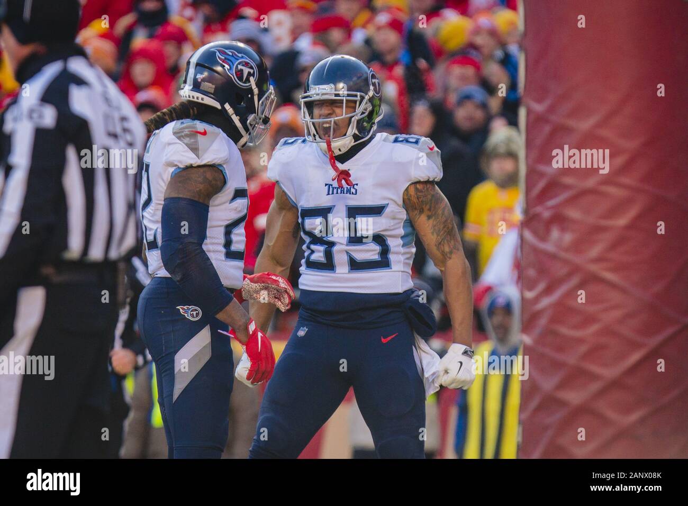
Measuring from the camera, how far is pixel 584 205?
14.4 feet

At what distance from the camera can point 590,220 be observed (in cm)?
437

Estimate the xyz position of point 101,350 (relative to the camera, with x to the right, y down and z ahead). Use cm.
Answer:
(-86, 35, 394)

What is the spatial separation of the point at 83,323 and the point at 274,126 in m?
3.99

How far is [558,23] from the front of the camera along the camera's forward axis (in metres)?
4.43

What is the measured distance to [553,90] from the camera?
446cm

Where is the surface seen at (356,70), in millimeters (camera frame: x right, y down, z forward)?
(55, -777, 4703)

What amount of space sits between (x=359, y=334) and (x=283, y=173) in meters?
0.78

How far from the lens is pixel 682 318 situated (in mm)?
4367

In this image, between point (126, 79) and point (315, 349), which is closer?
point (315, 349)

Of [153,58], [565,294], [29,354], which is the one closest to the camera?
[29,354]

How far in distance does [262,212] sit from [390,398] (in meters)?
2.96

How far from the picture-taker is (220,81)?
14.5 ft

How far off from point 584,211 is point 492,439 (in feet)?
7.77

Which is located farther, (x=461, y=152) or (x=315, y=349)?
(x=461, y=152)

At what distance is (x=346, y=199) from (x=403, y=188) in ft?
0.78

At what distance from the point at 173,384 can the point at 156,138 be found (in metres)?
0.95

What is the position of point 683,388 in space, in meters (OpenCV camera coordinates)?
(1.35, 0.54, 4.41)

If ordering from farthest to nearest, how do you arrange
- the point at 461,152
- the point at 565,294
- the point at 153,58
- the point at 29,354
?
the point at 153,58 → the point at 461,152 → the point at 565,294 → the point at 29,354

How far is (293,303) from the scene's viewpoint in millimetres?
7051

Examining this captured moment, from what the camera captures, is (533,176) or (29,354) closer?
(29,354)

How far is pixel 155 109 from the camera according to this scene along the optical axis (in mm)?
8773

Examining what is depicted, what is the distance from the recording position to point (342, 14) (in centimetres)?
1040
